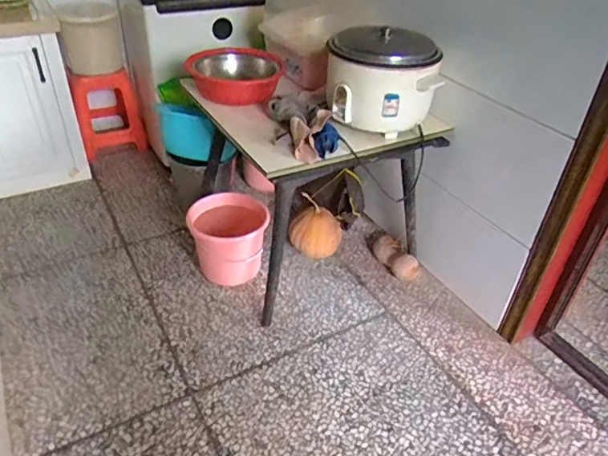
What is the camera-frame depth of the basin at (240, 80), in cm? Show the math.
Edges: (184, 67), (283, 67)
Real size across the line of sight ≈ 37.5 cm
Apparent size = 283 - 184 = 99 px
Focal length ≈ 500 px
Distance = focal length · real size / apparent size = 500 · 37.5 / 99 = 189.4 cm
